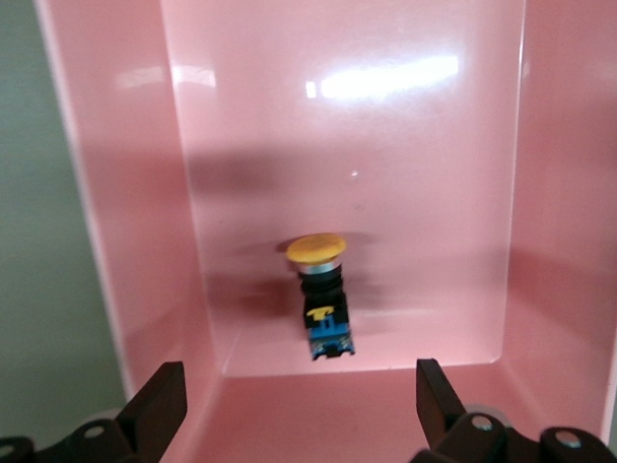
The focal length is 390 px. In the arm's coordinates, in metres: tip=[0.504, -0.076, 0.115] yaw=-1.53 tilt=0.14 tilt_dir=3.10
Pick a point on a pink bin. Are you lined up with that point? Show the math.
Pink bin: at (454, 125)
Where the gripper would land: (310, 282)
Gap right in the image ≈ 0.093 m
Gap up in the image ≈ 0.096 m
Image right, in the arm's axes = (cos(yaw), sin(yaw)) = (cos(-1.53), sin(-1.53)) = (0.041, -0.999)
Image up, in the arm's axes = (-sin(yaw), cos(yaw)) = (0.999, 0.041)
Move = gap right · image right + gap up · image up = 0.093 · (0.041, -0.999) + 0.096 · (0.999, 0.041) = (0.100, -0.089) m
Goal = tip + move = (0.504, -0.076) + (0.100, -0.089) = (0.604, -0.165) m
Length of the move = √(0.100² + (-0.089)²) = 0.134 m
Lined up (within 0.02 m)? 0.134 ≥ 0.02, so no
